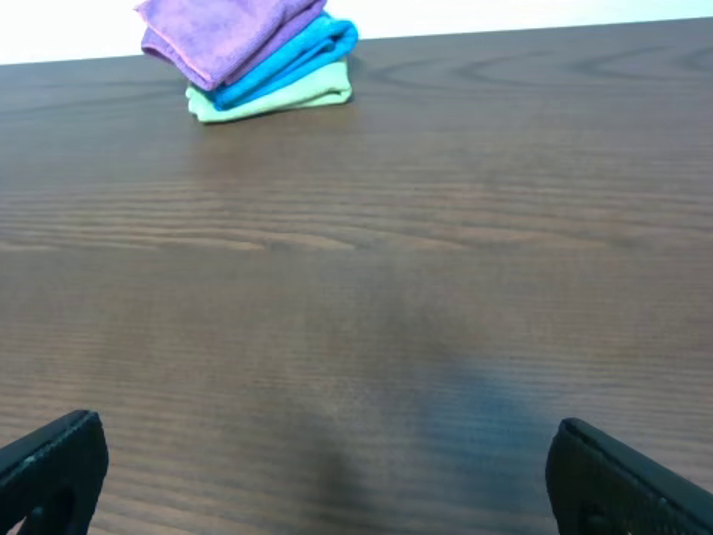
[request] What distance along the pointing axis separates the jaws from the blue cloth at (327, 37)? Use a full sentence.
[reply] The forward distance from the fingertips along the gripper's axis to the blue cloth at (327, 37) is 16.5 inches.
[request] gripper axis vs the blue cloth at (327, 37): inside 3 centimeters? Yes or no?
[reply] no
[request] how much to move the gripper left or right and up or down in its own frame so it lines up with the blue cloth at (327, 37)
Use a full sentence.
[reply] To line the gripper up with the blue cloth at (327, 37) in its own frame, it should move 0.1 inches right and 2.7 inches up.
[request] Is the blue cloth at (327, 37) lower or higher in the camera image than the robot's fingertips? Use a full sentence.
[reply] The blue cloth at (327, 37) is higher in the camera image.
